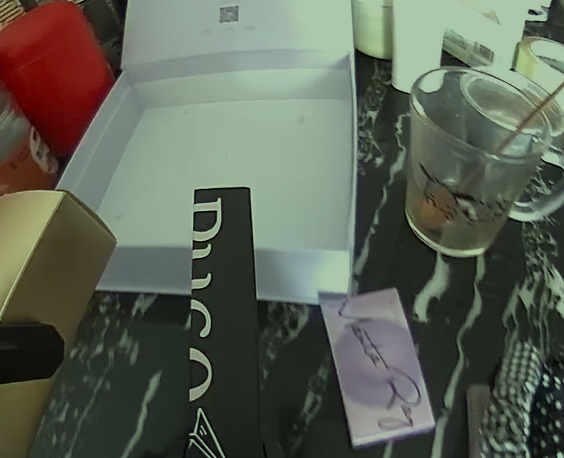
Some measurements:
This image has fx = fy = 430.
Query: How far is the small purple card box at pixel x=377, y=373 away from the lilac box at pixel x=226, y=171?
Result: 210 mm.
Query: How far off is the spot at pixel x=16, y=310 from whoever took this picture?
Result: 121 mm.
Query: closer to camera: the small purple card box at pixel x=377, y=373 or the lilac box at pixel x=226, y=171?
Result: The small purple card box.
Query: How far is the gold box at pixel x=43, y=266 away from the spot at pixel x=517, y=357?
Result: 253 mm.
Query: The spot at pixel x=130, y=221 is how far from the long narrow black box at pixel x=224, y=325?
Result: 258 mm.
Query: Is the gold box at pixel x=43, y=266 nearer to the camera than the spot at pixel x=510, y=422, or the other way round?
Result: The gold box at pixel x=43, y=266.
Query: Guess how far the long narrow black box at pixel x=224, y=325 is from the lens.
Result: 114 mm.
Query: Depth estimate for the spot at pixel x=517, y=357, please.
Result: 226 mm.
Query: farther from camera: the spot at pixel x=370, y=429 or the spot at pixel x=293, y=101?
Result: The spot at pixel x=293, y=101.
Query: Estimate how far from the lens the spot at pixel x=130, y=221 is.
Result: 345 mm.
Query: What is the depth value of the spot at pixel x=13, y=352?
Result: 107 mm.
